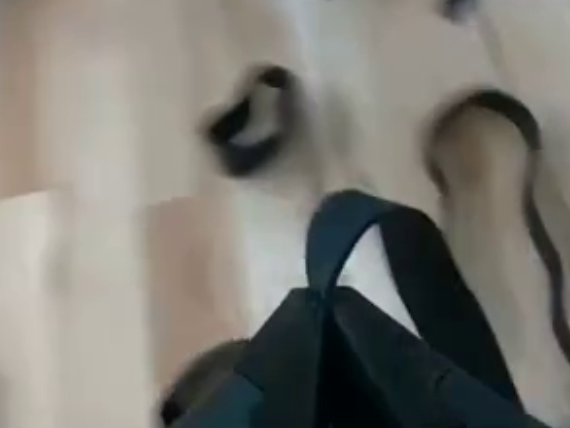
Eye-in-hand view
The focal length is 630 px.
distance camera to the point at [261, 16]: 0.319 m.
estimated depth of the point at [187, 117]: 0.301 m.
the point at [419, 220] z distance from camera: 0.270 m.
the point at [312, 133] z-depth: 0.291 m.
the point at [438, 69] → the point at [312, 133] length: 0.067 m.
